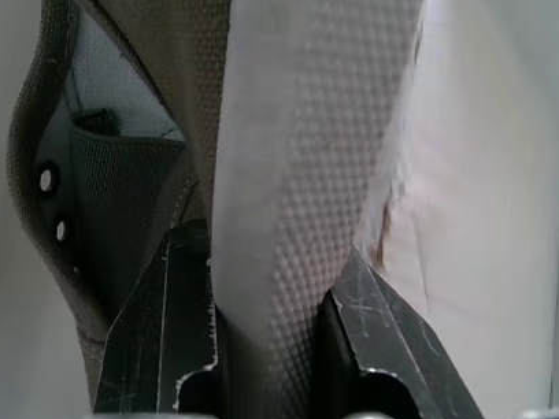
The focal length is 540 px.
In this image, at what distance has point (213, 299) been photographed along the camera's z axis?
0.208ft

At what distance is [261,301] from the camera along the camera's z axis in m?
0.06

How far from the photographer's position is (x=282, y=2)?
0.07 m

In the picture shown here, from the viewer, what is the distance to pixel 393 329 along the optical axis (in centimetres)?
6.4

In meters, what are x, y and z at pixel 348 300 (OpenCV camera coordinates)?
(0.008, 0.011, 0.067)

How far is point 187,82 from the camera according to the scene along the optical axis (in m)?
0.07

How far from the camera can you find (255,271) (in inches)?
2.41

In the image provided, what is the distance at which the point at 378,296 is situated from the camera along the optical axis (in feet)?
0.23

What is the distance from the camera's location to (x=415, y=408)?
58 millimetres

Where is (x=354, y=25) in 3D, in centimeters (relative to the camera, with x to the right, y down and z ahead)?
(0.9, -2.2, 6.7)

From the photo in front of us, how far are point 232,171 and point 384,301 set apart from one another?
25 millimetres

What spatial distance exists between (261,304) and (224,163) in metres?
0.02

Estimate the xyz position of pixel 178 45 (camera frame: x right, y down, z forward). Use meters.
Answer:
(-0.013, -0.021, 0.067)

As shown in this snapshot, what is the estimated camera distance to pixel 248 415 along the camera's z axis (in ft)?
0.21
